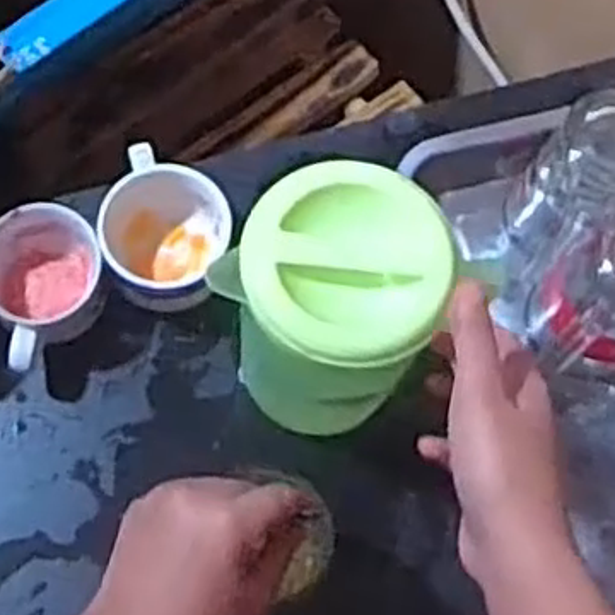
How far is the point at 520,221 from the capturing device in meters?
0.796

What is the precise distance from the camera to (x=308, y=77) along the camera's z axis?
0.974m

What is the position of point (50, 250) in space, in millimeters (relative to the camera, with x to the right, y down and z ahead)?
(-181, -40, 754)

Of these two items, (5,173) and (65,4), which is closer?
(65,4)

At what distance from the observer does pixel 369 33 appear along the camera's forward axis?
1094mm

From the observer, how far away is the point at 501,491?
48.3cm

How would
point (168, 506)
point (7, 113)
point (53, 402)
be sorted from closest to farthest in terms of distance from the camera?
point (168, 506) → point (53, 402) → point (7, 113)

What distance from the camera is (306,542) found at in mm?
586

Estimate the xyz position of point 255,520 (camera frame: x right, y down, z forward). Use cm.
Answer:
(-2.5, 9.8, 51.7)

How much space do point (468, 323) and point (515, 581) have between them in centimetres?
10.9

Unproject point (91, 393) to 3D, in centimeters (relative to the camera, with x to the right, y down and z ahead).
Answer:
(-14.6, 5.8, 73.0)

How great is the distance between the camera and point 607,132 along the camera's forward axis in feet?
2.278

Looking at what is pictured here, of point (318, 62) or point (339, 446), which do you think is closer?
point (339, 446)

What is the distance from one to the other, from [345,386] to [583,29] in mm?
443

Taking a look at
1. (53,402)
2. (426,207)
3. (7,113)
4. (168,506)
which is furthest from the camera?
(7,113)

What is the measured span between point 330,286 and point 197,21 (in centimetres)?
47.9

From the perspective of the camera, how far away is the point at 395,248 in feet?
1.840

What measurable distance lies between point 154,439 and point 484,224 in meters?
0.280

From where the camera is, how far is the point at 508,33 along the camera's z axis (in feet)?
3.225

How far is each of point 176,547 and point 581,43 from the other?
619 mm

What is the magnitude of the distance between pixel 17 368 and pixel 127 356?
86 millimetres

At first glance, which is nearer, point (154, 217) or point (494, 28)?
point (154, 217)

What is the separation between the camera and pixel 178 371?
2.469 feet
